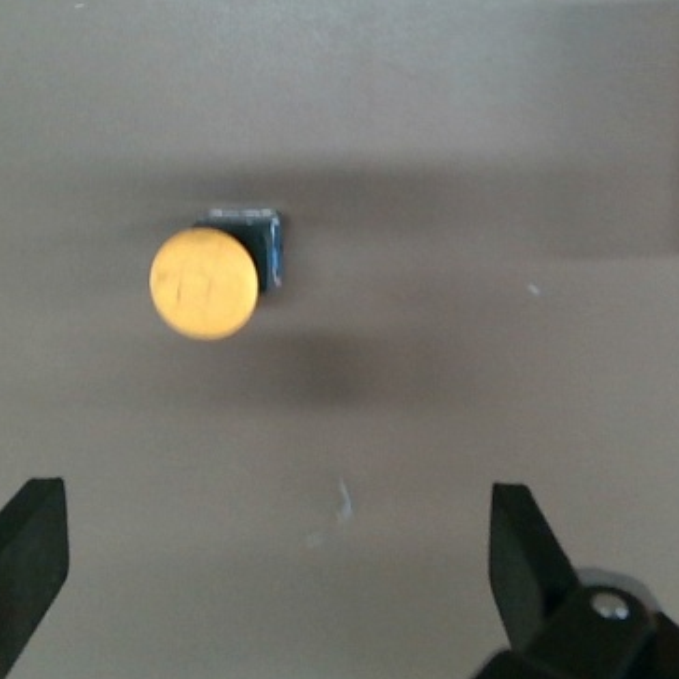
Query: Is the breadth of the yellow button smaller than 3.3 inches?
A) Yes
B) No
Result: A
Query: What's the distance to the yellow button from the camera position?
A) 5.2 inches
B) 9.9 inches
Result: B
